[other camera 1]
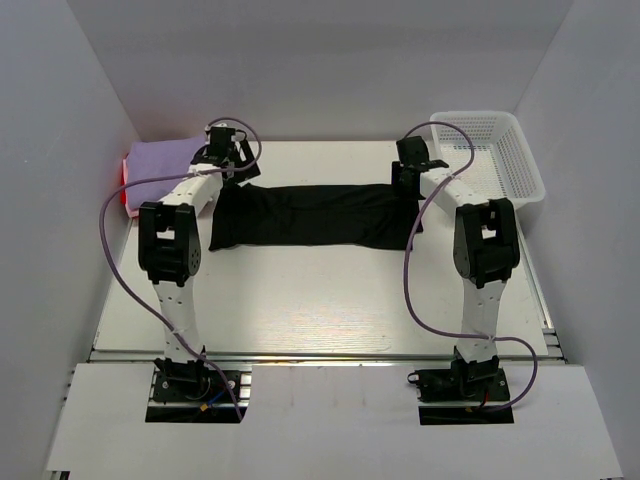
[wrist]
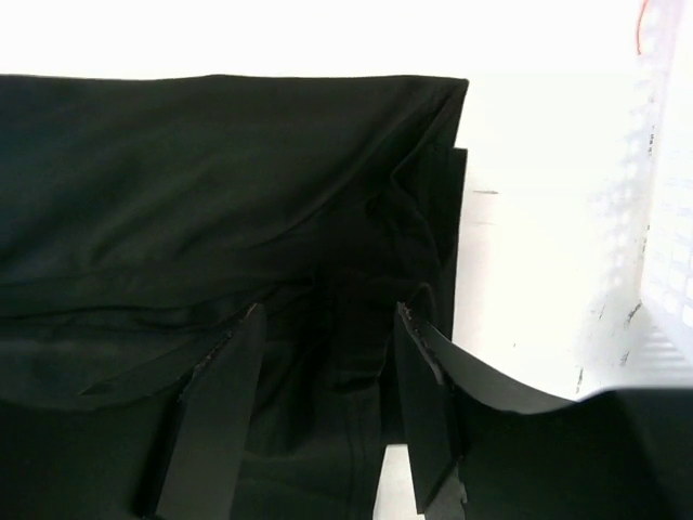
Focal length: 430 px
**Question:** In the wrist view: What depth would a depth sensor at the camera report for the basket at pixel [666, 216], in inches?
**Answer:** 7.5 in.

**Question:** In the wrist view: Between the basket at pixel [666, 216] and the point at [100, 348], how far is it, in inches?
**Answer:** 10.5 in.

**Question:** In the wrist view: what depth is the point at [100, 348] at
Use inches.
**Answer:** 7.6 in.

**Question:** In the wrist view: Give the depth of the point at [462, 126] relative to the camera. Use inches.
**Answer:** 7.2 in.

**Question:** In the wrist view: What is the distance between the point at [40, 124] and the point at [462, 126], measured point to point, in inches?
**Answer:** 7.0 in.

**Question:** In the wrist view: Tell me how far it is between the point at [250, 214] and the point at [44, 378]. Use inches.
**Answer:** 4.8 in.

